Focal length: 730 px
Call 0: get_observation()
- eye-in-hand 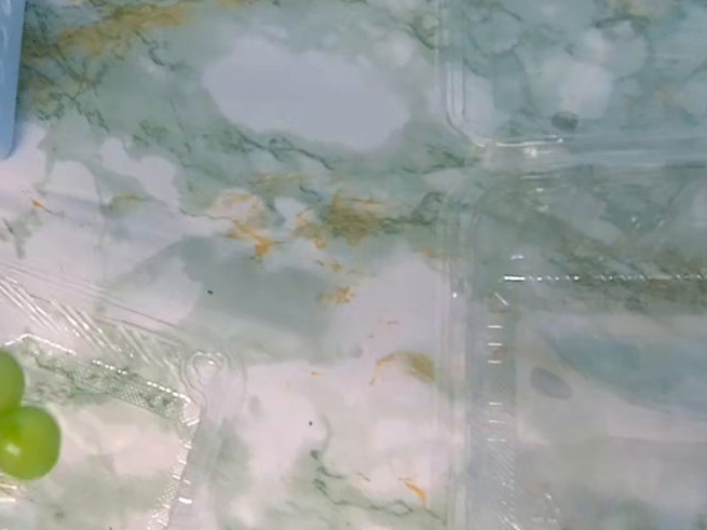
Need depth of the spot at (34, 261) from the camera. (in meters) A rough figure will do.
0.29 m
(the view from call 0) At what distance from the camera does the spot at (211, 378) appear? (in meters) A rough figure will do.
0.27 m
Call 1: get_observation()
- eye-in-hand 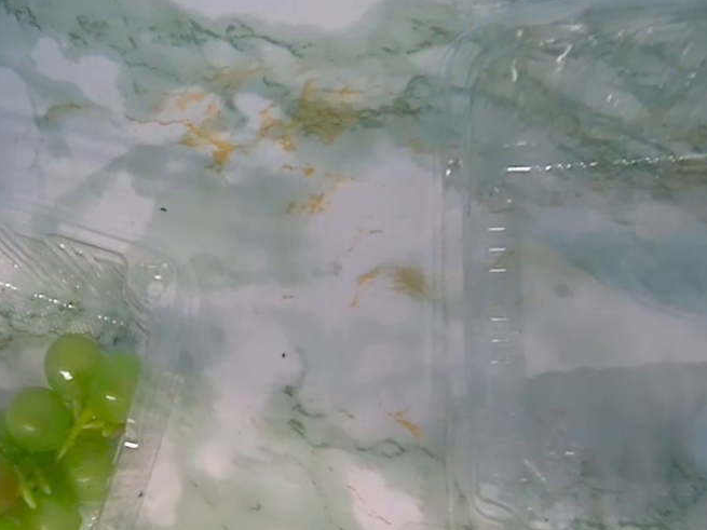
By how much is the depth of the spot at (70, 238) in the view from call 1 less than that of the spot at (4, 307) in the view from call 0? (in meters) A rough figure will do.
0.04 m
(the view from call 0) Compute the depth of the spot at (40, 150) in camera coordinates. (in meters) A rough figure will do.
0.30 m
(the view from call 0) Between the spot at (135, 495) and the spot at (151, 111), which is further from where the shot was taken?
the spot at (151, 111)
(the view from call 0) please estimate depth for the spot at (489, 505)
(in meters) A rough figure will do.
0.26 m
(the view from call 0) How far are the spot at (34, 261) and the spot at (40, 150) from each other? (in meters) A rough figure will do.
0.05 m
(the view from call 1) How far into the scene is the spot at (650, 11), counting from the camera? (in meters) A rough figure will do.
0.26 m
